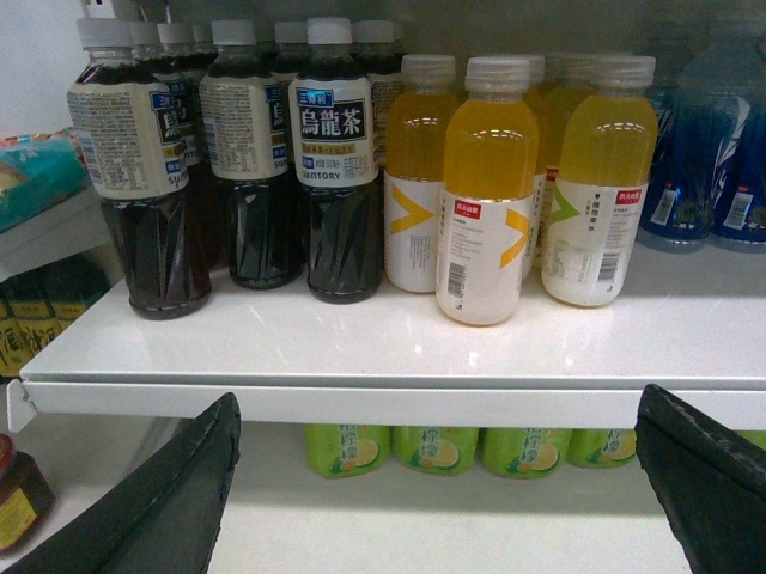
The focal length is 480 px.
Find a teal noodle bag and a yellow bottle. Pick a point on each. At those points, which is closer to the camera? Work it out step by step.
Teal noodle bag: at (41, 172), depth: about 43.9 cm
Yellow bottle: at (493, 138), depth: about 31.0 cm
Compare the depths: 31.0 < 43.9
Answer: yellow bottle
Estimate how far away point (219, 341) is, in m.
0.362
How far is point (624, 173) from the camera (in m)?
0.342
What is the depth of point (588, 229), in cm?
36.1
